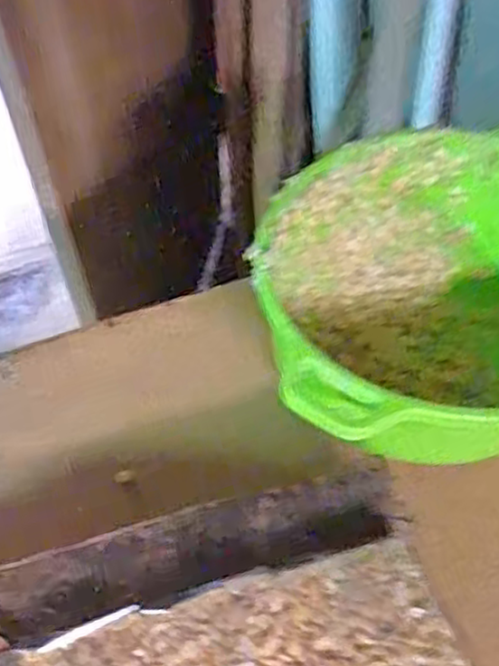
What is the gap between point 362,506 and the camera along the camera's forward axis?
36.1cm

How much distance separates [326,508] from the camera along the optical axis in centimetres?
36.0

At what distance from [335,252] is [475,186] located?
0.300 feet

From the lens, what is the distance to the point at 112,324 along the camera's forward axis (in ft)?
1.70

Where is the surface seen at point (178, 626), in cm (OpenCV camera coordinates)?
(-3.1, 13.2, 30.0)

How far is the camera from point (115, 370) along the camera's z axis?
0.49m

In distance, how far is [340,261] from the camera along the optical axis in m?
0.53

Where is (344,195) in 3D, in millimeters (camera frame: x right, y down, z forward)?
(55, -80, 498)

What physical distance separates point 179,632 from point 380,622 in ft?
0.29

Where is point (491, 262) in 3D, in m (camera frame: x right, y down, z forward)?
(0.158, -0.039, 0.536)

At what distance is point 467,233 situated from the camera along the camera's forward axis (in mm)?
533

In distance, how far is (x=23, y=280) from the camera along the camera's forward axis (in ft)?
6.27

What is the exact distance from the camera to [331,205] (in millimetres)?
494

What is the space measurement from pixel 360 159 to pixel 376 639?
11.68 inches

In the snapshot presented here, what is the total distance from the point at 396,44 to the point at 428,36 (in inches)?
3.72

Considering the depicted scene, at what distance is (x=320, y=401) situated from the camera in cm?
36.9
